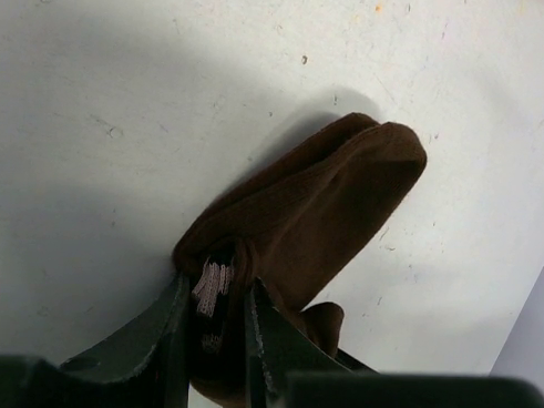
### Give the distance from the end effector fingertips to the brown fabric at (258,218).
2.6cm

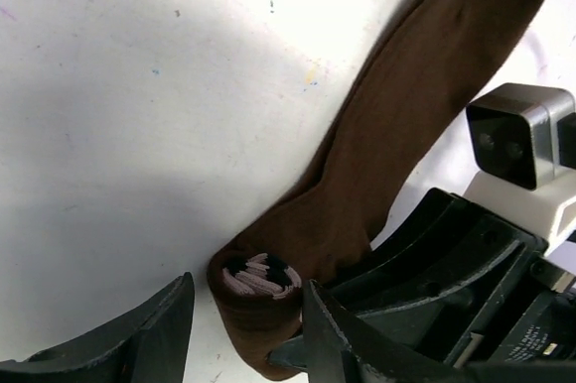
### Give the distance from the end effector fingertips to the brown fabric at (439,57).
14.9cm

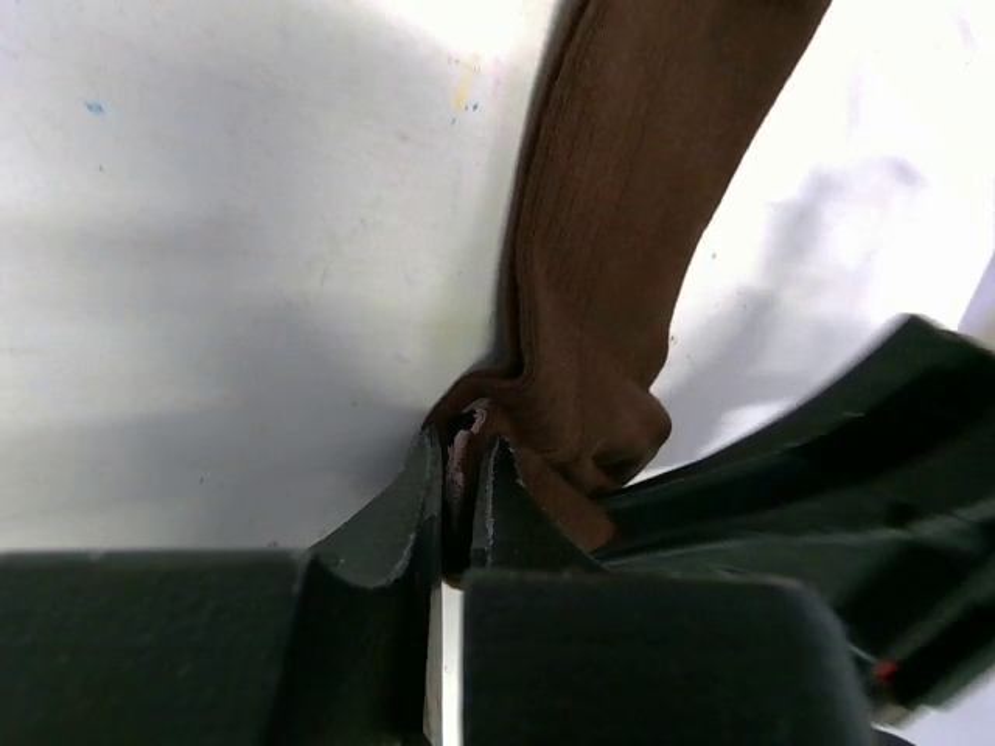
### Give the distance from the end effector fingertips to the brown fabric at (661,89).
10.5cm

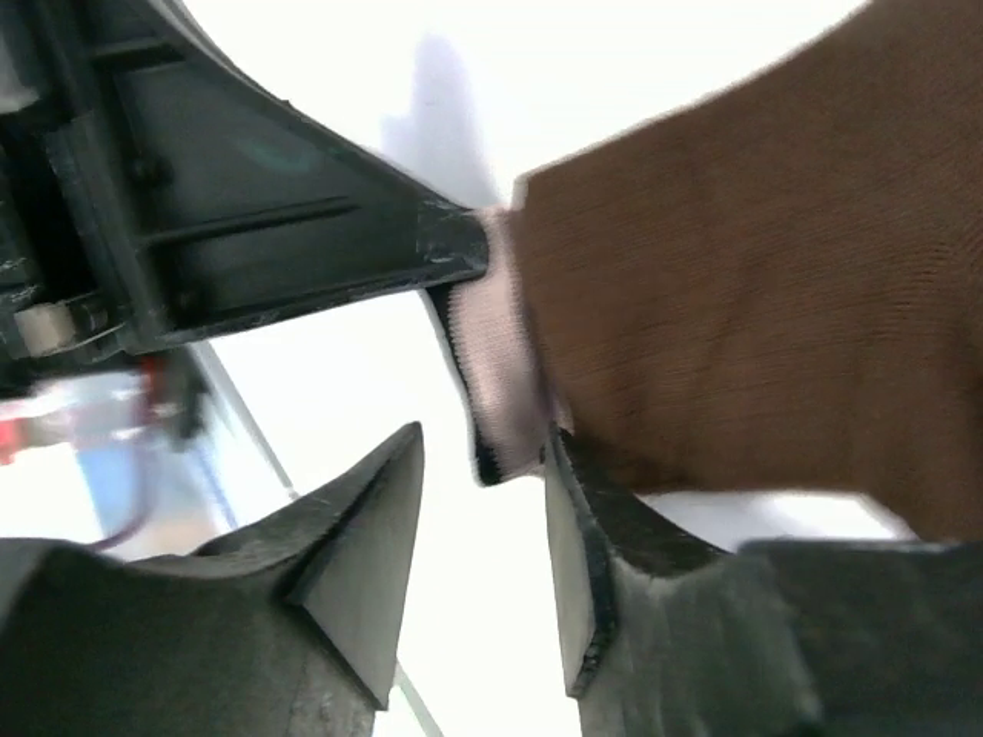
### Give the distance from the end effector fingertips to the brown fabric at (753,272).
7.2cm

